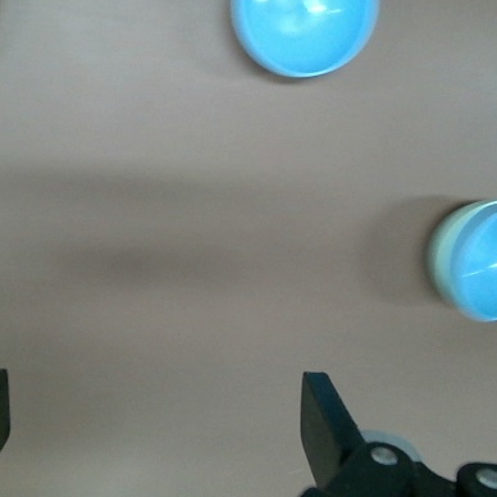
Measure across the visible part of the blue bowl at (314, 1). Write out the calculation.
True size ≈ 14.2 cm
Opposite edges: (231, 1), (378, 1)
Apparent size = 378 - 231 = 147 px
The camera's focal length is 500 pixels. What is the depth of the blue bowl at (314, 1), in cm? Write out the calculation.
Depth = focal length · true size / apparent size = 500 · 14.2 / 147 = 48.3 cm
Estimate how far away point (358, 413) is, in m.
0.627
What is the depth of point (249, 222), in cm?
55.6
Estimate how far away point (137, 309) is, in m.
0.560
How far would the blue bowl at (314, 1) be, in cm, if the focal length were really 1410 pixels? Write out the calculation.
Depth = focal length · true size / apparent size = 1410 · 14.2 / 147 = 136.2 cm
